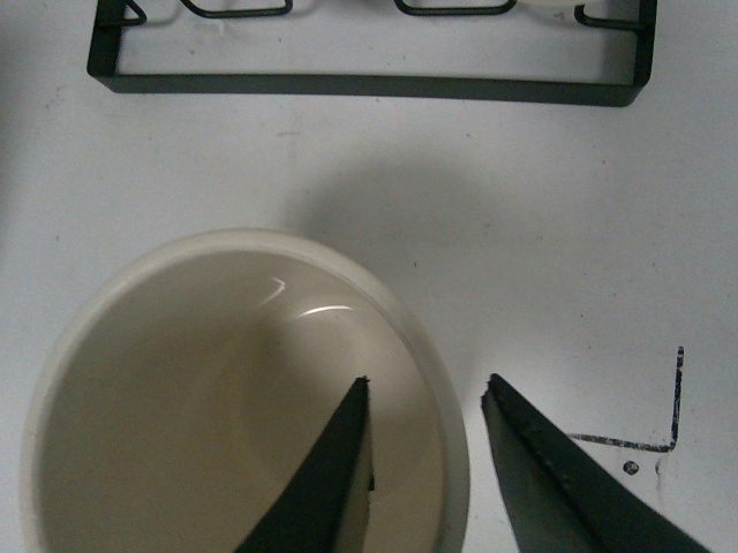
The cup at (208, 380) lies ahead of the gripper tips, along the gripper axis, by 4 cm.
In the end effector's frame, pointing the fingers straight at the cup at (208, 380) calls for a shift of 6 cm to the left and 3 cm down.
